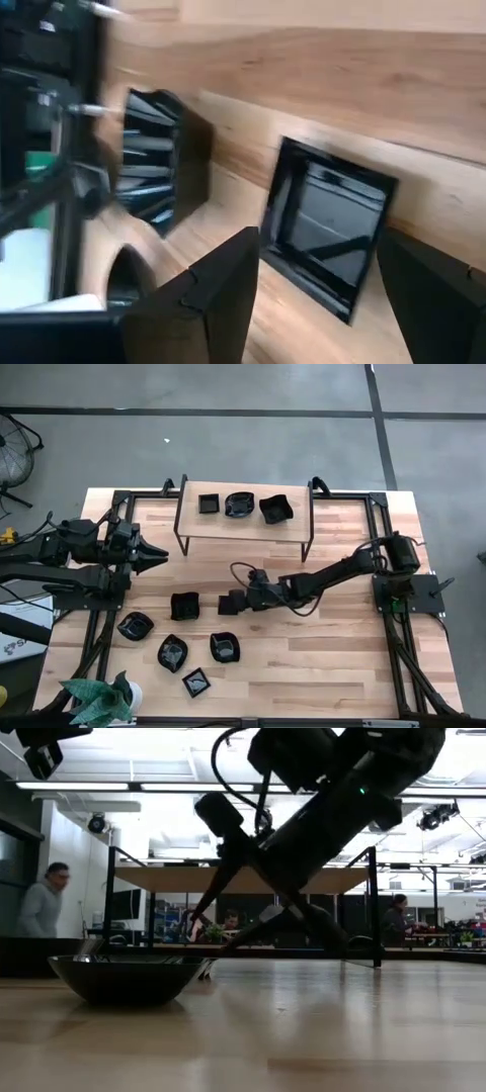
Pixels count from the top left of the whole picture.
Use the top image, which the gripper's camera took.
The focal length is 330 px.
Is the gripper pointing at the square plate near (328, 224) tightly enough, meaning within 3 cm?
yes

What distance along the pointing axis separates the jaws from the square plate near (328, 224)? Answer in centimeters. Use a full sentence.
Along the tool axis, the square plate near (328, 224) sits beyond the tool tip by 3.5 cm.

